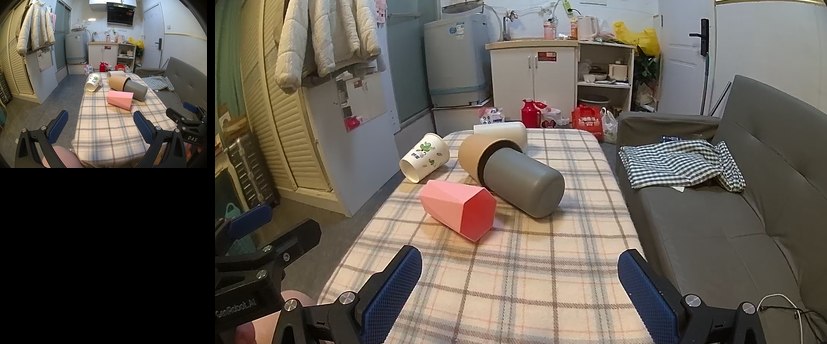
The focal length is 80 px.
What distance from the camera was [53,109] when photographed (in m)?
0.94

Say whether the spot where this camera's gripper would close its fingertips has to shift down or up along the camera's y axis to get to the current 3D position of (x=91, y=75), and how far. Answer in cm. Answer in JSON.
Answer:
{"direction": "up", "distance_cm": 10.1}

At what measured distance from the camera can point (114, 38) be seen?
6.305 ft

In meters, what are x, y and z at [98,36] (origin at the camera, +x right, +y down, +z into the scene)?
(-0.059, -1.474, 1.917)

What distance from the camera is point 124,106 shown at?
0.28 meters

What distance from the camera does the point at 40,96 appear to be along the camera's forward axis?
969 millimetres

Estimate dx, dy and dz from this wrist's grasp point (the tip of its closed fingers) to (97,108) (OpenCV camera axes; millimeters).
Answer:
(-11, 43, 171)

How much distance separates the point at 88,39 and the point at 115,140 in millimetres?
2365

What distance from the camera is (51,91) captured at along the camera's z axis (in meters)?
1.27

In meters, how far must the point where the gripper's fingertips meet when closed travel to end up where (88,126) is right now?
0.14

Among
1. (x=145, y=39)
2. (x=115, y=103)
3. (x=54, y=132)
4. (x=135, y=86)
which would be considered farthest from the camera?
(x=145, y=39)

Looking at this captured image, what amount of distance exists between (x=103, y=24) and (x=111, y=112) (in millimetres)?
2380

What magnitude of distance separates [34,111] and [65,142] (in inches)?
27.86

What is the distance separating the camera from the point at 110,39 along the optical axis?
5.752 feet

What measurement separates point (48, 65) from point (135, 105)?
4.655 ft

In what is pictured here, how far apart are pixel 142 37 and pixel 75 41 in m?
1.87

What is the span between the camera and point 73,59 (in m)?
1.83

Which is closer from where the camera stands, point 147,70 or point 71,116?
point 71,116

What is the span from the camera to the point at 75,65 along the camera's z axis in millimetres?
1891

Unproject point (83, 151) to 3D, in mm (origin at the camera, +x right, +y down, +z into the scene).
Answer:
(-44, 166, 159)

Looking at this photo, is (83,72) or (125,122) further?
(83,72)

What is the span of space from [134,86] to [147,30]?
7.165 ft

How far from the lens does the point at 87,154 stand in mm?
152

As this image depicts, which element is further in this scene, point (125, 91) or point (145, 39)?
point (145, 39)

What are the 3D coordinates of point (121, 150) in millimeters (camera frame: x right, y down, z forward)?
(55, 166, 161)

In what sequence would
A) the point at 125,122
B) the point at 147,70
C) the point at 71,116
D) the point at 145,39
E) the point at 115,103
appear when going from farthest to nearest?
1. the point at 145,39
2. the point at 147,70
3. the point at 71,116
4. the point at 115,103
5. the point at 125,122

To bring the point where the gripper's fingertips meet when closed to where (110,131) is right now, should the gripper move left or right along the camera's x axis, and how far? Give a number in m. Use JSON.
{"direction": "right", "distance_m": 0.032}
